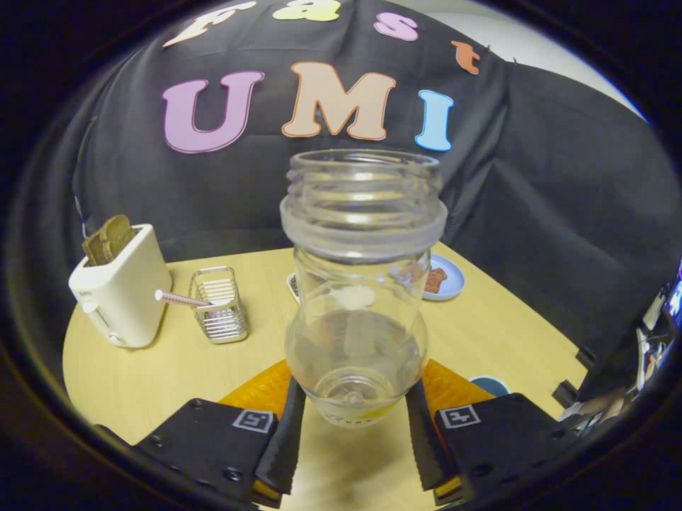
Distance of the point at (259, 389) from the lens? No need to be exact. 92 mm
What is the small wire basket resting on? The yellowish table
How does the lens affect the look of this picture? It is a wide fisheye view with curved distortion and dark, rounded edges.
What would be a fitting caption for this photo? Robot gripper holding a clear jar
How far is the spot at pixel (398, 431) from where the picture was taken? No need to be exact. 199 mm
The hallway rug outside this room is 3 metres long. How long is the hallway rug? 3 metres
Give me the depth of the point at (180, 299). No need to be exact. 230 mm
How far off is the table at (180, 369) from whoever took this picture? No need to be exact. 246 mm
